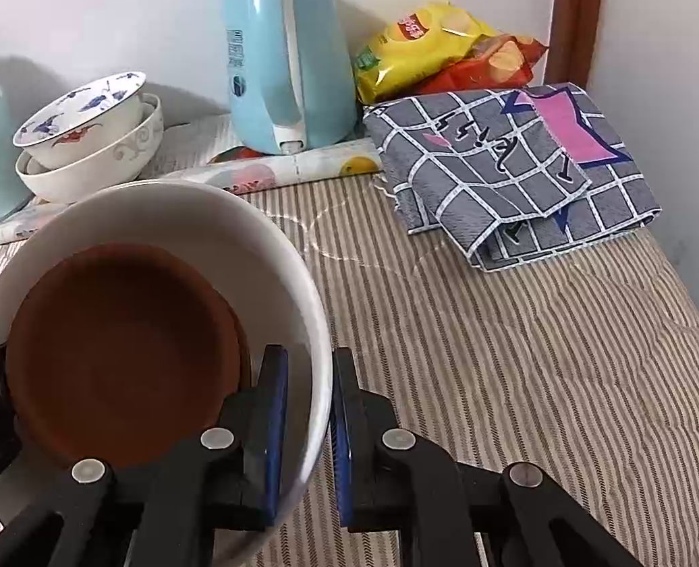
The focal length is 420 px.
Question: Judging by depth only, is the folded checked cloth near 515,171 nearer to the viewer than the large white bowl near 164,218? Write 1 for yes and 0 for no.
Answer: 0

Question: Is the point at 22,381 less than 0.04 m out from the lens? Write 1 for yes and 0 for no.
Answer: 0

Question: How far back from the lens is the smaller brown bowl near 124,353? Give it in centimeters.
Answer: Approx. 11.2 cm

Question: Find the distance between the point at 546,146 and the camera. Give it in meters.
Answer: Approx. 0.359 m

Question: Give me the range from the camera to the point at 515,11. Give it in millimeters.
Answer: Approx. 481 mm

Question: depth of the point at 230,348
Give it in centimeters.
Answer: Approx. 11.1 cm

